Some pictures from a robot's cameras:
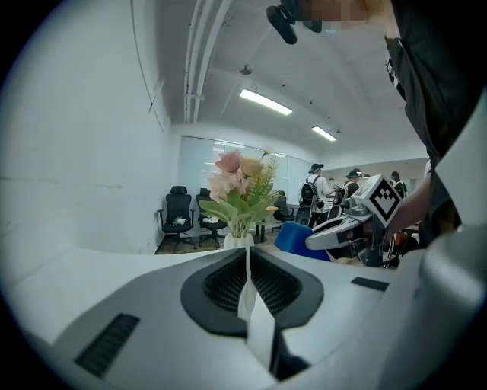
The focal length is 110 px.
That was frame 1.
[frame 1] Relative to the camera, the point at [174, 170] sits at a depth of 2.29 m.
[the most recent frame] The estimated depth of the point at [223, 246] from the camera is 2.11 m.
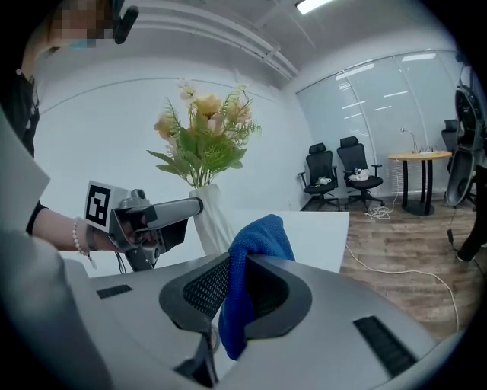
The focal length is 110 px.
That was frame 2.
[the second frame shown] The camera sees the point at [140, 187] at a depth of 0.65 m.
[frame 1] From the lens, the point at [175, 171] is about 2.32 m away.
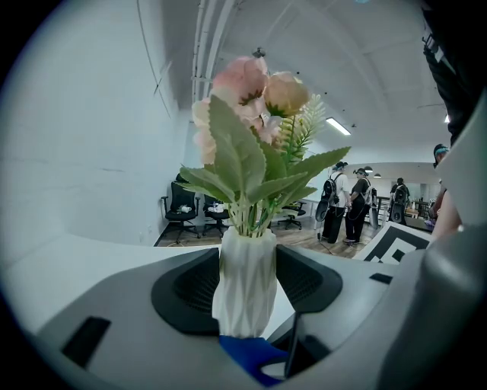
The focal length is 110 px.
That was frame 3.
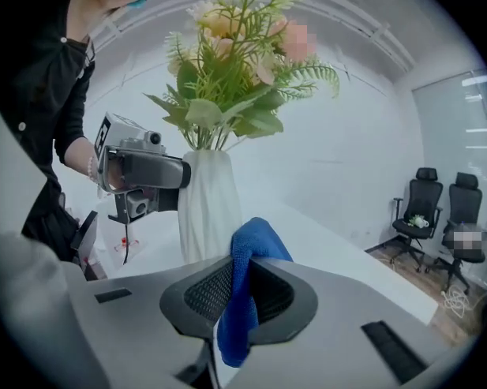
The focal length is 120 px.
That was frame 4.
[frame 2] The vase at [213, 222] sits 0.17 m from the camera.
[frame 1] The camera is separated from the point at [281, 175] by 3.64 m.
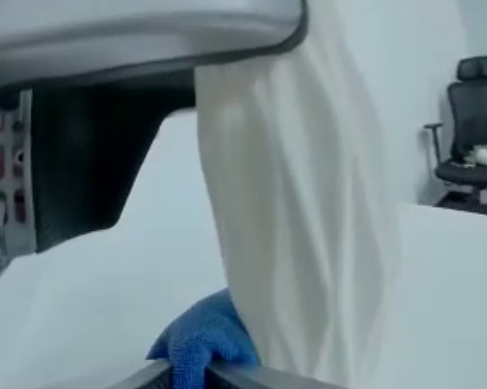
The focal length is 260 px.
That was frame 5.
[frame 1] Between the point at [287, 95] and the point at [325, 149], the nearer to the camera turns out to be the point at [287, 95].
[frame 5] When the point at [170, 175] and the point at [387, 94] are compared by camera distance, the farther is the point at [387, 94].
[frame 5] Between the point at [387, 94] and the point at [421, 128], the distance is 0.51 m.
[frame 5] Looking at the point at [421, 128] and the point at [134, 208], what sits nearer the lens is the point at [134, 208].
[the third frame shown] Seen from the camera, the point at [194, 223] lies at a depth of 2.38 m.
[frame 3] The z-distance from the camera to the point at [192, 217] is 1.84 m.
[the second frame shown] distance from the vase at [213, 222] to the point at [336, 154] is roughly 2.57 m
